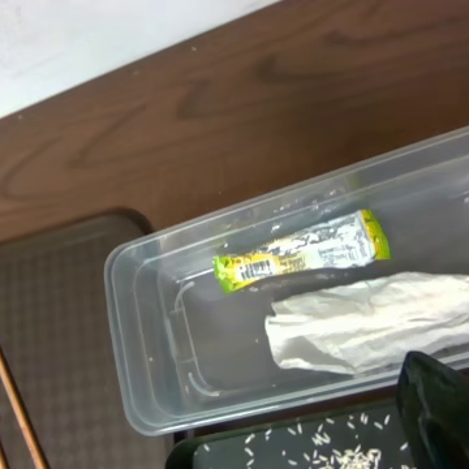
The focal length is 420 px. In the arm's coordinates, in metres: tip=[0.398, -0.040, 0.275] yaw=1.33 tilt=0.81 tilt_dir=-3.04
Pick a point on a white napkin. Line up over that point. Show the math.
White napkin: at (341, 330)
Spot straight below the gripper: (300, 378)
Error right in the image ≈ 0.036 m
Error up in the image ≈ 0.036 m
Image right, in the arm's axes = (cos(yaw), sin(yaw)) = (cos(1.33), sin(1.33)) = (0.238, 0.971)
Image up, in the arm's axes = (-sin(yaw), cos(yaw)) = (-0.971, 0.238)
Move = error right * image right + error up * image up = 0.036 * (0.238, 0.971) + 0.036 * (-0.971, 0.238) = (-0.026, 0.044) m
Goal = tip + move = (0.398, -0.040) + (-0.026, 0.044) = (0.372, 0.004) m
Distance to move = sqrt((-0.026)^2 + 0.044^2) = 0.051 m
Lined up to begin with (within 0.02 m)? 0.051 >= 0.02, so no
